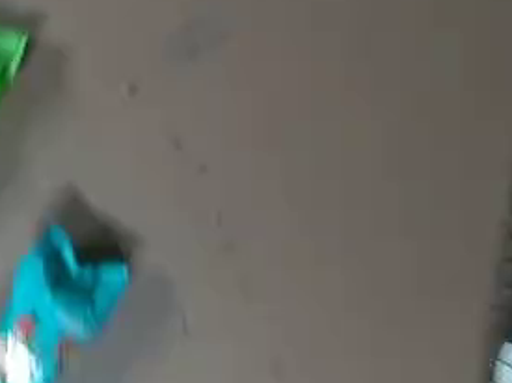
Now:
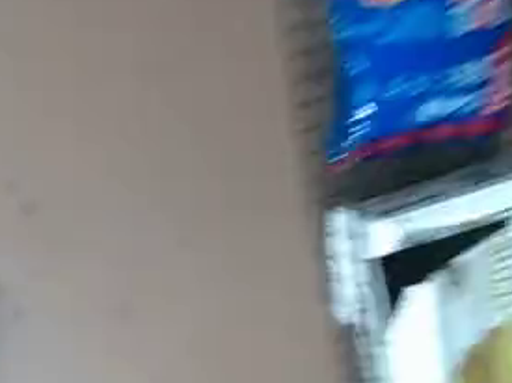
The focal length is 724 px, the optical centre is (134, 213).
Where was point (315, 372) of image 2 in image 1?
out of view
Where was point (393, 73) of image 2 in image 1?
out of view
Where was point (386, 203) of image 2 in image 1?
out of view
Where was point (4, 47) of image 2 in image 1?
[258, 99]
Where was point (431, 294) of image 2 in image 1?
out of view
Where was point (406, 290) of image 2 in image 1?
out of view
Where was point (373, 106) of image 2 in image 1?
out of view
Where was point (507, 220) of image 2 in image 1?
out of view
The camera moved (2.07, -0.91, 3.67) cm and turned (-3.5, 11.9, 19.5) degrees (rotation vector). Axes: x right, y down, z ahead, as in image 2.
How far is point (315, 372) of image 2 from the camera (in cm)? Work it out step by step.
In image 1: out of view, so can't triangulate
Depth: about 41.0 cm
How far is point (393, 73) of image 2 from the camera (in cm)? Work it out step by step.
In image 1: out of view, so can't triangulate
Depth: about 32.6 cm
